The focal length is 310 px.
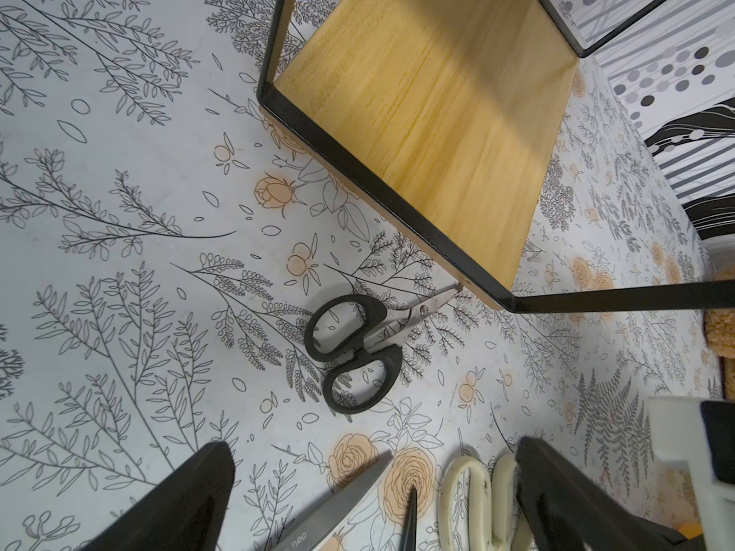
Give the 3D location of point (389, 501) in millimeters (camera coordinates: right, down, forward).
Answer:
(12, 118, 173)

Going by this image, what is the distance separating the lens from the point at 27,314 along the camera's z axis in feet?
0.378

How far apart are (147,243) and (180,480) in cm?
9.8

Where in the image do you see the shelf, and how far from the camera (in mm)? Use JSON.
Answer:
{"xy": [424, 143], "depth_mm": 205}

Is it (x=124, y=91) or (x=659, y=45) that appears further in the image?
(x=659, y=45)

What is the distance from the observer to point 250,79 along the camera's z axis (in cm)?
16.7

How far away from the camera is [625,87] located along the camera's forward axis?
0.389 metres

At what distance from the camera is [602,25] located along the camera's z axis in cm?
35.8

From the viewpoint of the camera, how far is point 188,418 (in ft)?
0.441

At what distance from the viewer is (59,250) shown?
0.122 meters

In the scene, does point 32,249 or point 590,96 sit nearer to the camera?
point 32,249

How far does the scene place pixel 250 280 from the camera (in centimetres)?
15.4

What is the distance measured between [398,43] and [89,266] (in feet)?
0.686

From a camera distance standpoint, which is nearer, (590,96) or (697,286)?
(697,286)

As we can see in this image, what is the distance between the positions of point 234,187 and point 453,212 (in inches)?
5.34

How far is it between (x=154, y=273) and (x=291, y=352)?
0.231ft

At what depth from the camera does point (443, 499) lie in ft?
0.618

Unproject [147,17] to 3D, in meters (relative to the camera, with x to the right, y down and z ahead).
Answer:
(-0.104, -0.114, 0.147)
